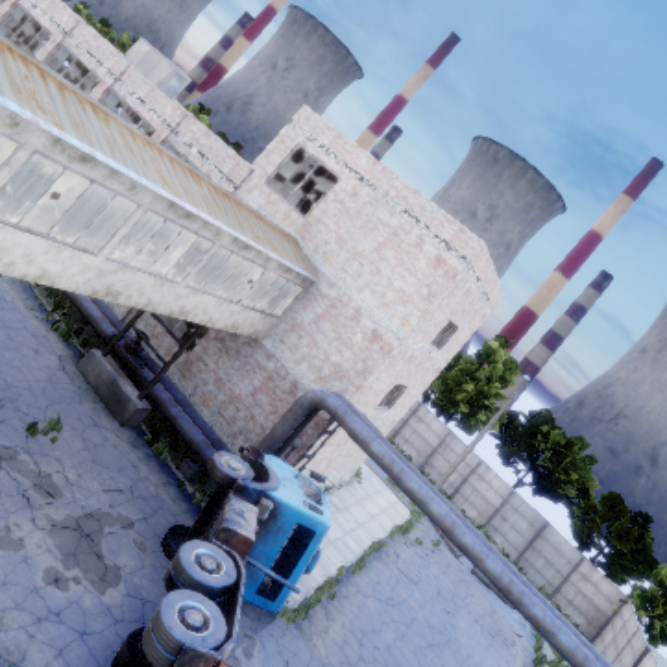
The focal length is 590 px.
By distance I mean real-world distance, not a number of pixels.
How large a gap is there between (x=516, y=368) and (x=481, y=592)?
18.4 metres

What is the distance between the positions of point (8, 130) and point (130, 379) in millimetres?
14544

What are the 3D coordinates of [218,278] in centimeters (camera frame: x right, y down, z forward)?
(-447, -232, 2370)

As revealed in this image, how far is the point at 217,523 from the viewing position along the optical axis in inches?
573

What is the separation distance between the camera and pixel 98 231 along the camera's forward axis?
17.8 m

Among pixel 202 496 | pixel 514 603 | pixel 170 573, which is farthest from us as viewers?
pixel 202 496

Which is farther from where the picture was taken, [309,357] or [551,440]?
[551,440]

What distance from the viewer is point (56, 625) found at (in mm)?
12952

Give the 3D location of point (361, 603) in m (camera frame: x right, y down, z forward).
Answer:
(1.09, 9.30, 22.57)

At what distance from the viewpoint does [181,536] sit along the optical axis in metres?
17.6

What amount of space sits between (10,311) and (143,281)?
8.74m

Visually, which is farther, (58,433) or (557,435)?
(557,435)

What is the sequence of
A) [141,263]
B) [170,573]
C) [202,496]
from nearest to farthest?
[170,573] → [141,263] → [202,496]

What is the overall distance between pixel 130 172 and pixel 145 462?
421 inches

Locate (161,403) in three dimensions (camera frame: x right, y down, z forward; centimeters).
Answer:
(-579, 223, 2126)

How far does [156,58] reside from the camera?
32.0 metres

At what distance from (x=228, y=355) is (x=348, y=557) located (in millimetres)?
9261

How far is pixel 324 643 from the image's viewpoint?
19.0 meters

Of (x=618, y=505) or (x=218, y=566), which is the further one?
(x=618, y=505)

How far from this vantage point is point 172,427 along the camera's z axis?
73.6 ft

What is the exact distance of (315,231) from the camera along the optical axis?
2253 centimetres

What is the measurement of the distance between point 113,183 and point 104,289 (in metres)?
3.08

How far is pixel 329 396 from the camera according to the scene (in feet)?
63.4
